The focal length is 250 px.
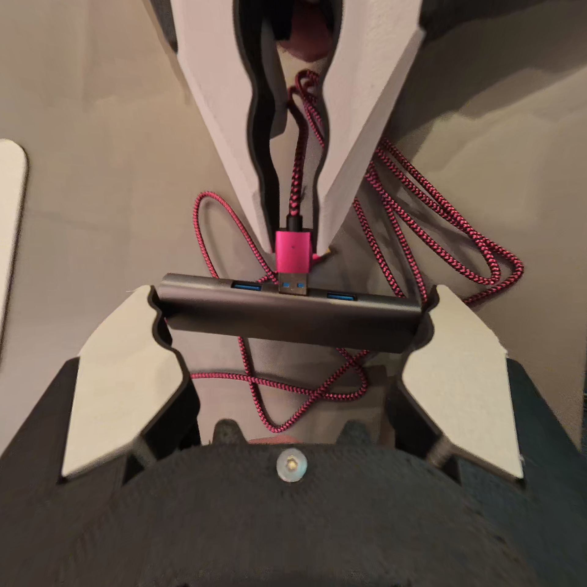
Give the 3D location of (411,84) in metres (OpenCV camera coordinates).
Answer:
(0.073, -0.130, 0.153)

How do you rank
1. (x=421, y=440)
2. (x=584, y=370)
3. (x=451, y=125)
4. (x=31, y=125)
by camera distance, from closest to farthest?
(x=421, y=440), (x=584, y=370), (x=451, y=125), (x=31, y=125)

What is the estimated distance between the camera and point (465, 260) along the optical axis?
139 mm

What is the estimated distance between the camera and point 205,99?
0.074 metres

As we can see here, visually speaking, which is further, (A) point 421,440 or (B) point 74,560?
(A) point 421,440

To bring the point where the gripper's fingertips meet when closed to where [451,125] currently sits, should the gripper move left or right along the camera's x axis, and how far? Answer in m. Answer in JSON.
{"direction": "right", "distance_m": 0.094}

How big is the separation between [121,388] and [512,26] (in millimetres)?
262

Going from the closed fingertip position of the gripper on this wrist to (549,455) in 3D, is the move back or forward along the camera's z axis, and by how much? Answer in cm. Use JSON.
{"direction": "back", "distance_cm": 8.9}

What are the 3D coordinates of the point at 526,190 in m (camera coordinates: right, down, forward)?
(0.128, -0.056, 0.135)

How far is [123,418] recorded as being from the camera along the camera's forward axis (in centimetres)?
6.1

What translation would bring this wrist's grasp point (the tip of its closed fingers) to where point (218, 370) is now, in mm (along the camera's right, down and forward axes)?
(-51, 63, 25)

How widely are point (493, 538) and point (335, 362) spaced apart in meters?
0.110

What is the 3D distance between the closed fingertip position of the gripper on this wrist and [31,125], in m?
0.297

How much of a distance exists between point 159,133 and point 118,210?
0.069m

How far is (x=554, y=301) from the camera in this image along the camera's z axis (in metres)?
0.127

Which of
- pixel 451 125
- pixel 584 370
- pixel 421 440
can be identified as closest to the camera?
pixel 421 440

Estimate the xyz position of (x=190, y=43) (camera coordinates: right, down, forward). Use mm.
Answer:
(-29, -70, 69)

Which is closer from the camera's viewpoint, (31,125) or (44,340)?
(44,340)

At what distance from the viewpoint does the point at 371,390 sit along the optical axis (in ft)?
0.473

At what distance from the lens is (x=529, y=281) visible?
13.1cm

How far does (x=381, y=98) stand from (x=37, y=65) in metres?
0.354

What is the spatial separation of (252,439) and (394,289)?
128 millimetres

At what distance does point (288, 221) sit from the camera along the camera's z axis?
92 mm

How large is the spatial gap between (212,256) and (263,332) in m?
0.089

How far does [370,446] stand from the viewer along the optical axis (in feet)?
0.176

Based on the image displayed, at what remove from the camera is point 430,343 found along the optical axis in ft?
0.270

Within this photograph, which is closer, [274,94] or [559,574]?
[559,574]
